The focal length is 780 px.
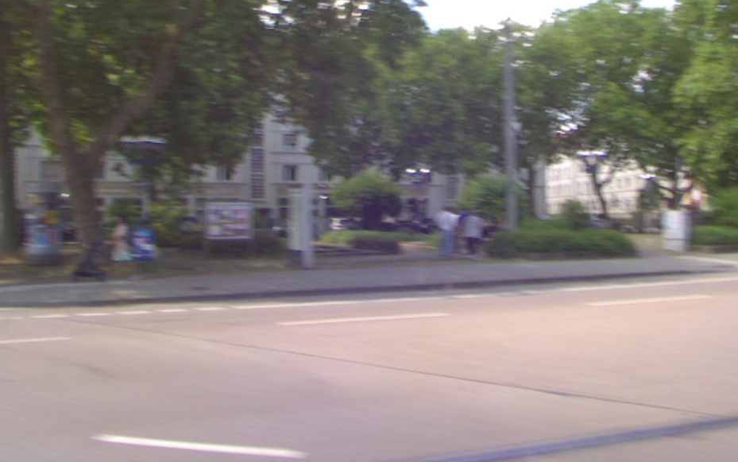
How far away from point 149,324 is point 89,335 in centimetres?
143

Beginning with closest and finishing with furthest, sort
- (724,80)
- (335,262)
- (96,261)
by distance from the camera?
1. (96,261)
2. (335,262)
3. (724,80)

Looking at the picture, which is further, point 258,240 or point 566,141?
point 566,141

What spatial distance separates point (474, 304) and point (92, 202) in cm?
1457

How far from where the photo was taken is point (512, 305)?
46.8ft

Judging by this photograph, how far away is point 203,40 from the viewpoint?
94.9 ft

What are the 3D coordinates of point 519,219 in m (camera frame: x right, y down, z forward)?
(6.51, -0.48, 33.38)

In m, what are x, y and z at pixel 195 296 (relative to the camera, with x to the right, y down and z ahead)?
(-3.67, 1.31, 16.70)

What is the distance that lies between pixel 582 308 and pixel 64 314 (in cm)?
877

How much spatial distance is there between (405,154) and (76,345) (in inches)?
1746

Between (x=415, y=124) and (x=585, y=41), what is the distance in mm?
17817

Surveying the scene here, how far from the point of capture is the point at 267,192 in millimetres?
76816

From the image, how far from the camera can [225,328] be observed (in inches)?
441

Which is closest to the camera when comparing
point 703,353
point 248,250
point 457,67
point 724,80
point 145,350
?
point 703,353

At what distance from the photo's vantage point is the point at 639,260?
25.3 metres

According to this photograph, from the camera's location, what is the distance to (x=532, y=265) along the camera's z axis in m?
23.2

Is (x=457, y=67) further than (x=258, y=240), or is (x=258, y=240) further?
(x=457, y=67)

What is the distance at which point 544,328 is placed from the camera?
35.5ft

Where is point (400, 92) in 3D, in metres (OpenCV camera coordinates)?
(2.14, -8.79, 51.11)

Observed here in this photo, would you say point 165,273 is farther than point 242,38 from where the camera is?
No

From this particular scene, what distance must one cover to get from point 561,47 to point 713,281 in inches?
1710

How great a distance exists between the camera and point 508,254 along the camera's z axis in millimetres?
27016

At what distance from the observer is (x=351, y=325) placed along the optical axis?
11.3 meters
